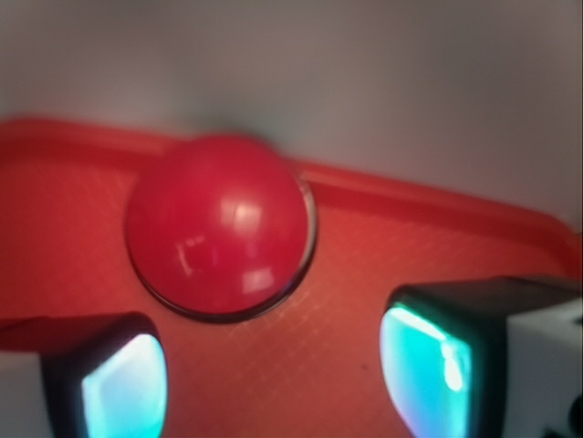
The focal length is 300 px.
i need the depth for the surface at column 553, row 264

19.1 cm.

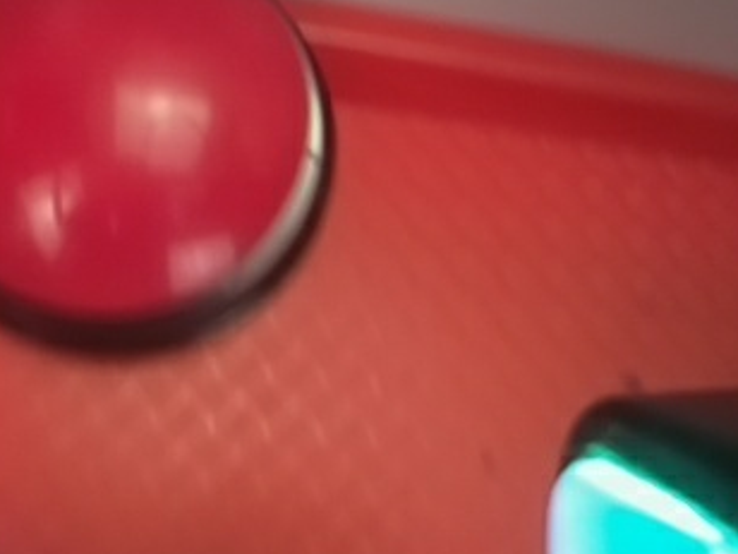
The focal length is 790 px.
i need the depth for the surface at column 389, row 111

18.8 cm.

